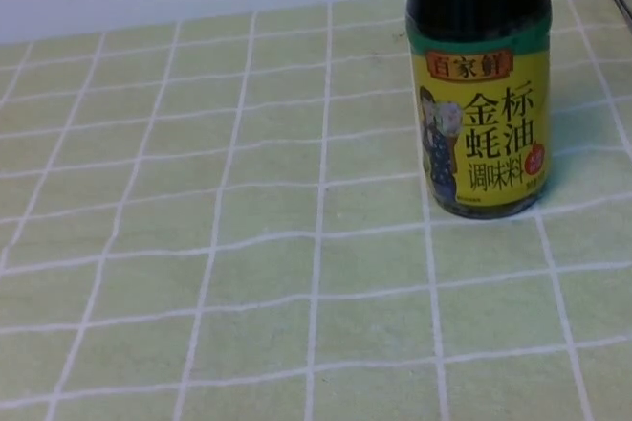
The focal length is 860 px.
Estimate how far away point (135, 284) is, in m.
0.366
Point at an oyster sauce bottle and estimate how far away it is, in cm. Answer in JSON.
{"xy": [484, 116], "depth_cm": 33.6}
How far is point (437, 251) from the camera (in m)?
0.360
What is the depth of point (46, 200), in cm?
42.0
